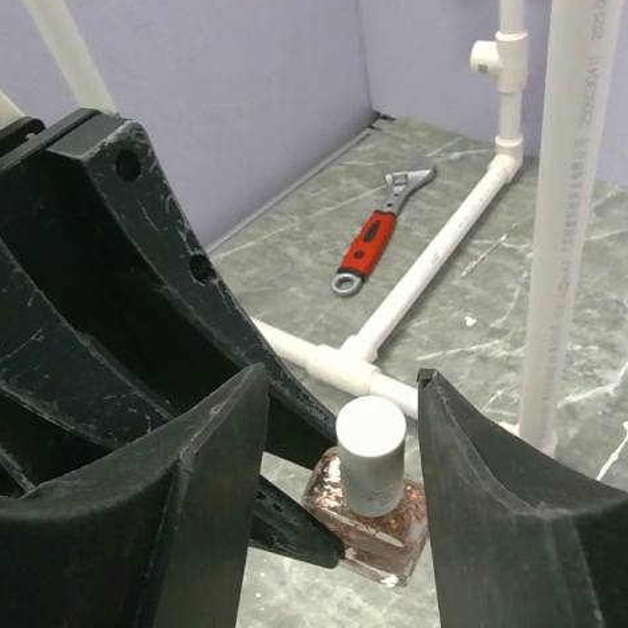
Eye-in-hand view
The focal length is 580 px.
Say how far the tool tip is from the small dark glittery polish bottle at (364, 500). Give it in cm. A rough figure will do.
The fingertips are 3 cm from the small dark glittery polish bottle at (364, 500).
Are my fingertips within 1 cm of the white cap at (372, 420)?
No.
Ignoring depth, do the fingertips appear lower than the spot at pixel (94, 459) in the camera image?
No.
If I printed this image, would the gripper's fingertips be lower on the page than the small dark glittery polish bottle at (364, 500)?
No.
